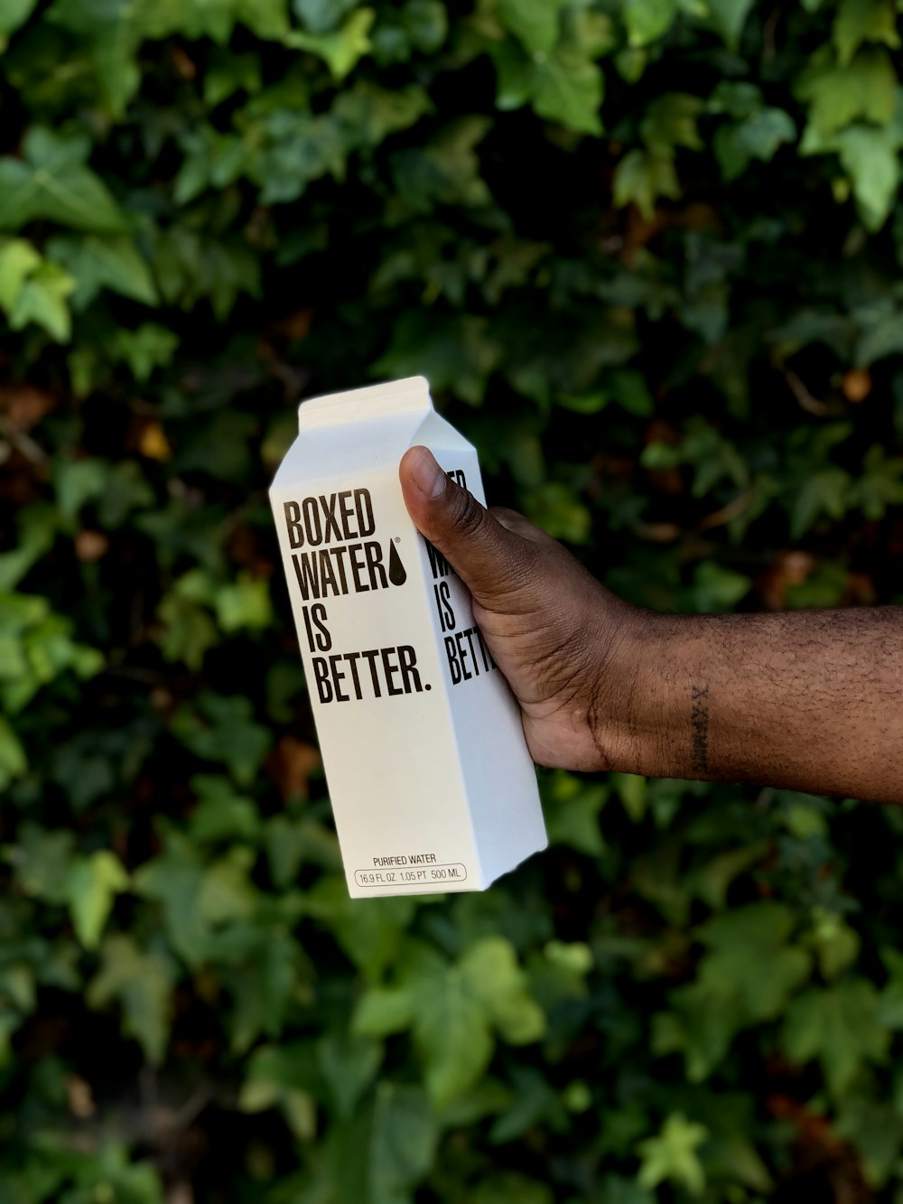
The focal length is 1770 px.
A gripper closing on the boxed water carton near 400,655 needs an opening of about 2.4 inches.
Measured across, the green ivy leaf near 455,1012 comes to 3.0 inches.
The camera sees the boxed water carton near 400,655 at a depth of 24.1 inches.
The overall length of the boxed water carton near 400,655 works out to 7.0 inches.
